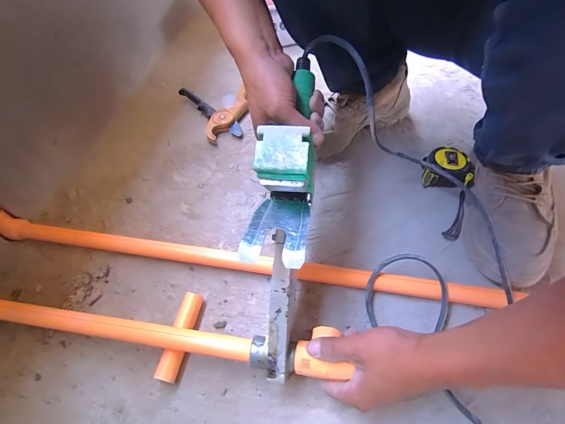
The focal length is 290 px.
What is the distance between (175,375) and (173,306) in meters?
0.093

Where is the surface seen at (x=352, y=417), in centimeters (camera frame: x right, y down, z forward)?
(8.0, 23.4, 33.2)

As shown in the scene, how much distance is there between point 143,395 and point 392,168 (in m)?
0.523

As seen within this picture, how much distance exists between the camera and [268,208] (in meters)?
0.309

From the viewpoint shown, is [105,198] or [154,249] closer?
[154,249]

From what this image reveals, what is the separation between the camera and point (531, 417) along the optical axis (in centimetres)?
32.3

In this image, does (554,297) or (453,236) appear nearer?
(554,297)

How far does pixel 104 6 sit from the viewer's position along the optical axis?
64.1 centimetres

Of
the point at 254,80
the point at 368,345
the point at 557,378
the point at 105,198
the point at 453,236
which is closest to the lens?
the point at 557,378

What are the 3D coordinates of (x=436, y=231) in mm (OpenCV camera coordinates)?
(245, 31, 462)

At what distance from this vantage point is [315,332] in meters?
0.344

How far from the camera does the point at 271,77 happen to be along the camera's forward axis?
1.031 ft

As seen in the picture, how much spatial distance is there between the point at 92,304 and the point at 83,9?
1.952 feet

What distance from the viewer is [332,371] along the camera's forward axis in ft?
1.013

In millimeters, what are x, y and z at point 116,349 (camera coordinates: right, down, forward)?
(-223, 185, 390)

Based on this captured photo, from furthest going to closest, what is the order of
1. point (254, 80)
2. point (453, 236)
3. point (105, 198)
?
point (105, 198), point (453, 236), point (254, 80)

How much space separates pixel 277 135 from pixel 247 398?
0.309 meters

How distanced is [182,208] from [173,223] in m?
0.033

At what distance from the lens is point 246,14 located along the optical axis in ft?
1.077

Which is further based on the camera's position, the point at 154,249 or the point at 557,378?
the point at 154,249

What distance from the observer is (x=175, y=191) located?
54.3cm

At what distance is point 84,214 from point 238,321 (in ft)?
1.143

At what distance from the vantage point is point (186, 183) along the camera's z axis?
54.8 cm
